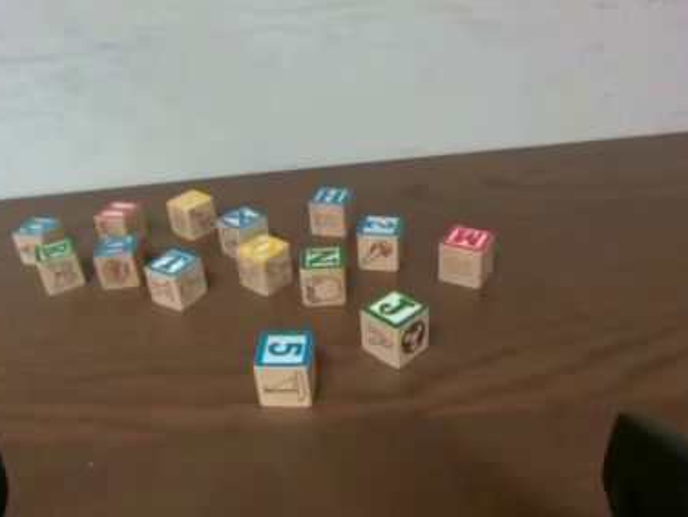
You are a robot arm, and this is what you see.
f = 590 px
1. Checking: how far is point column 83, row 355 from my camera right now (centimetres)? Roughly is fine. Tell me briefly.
Seen from the camera, point column 83, row 355 lies at a depth of 38 cm.
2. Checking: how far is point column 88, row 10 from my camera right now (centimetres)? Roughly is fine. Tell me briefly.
Seen from the camera, point column 88, row 10 lies at a depth of 52 cm.
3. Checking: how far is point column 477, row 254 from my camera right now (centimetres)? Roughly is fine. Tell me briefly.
Seen from the camera, point column 477, row 254 lies at a depth of 41 cm.
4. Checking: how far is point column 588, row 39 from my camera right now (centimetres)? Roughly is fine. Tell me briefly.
Seen from the camera, point column 588, row 39 lies at a depth of 58 cm.
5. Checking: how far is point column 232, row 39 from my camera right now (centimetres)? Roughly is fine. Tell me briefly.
Seen from the camera, point column 232, row 39 lies at a depth of 55 cm.
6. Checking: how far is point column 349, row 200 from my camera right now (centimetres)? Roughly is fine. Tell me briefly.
Seen from the camera, point column 349, row 200 lies at a depth of 48 cm.
